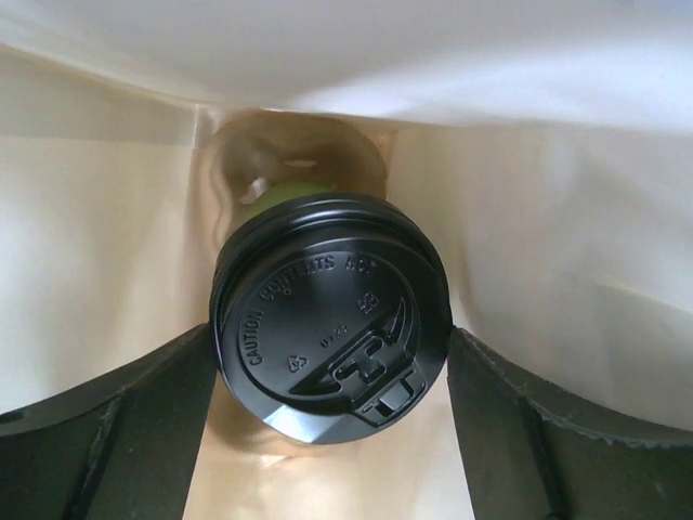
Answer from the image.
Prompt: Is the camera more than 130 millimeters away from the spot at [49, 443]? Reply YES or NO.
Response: NO.

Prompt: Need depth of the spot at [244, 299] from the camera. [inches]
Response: 5.2 inches.

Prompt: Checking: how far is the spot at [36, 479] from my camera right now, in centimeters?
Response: Approximately 5.9 centimeters.

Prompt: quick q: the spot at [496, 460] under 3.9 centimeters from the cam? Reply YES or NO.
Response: NO.

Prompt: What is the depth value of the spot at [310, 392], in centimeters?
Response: 14.5 centimeters.

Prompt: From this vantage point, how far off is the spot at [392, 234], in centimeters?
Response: Roughly 13.9 centimeters from the viewpoint.

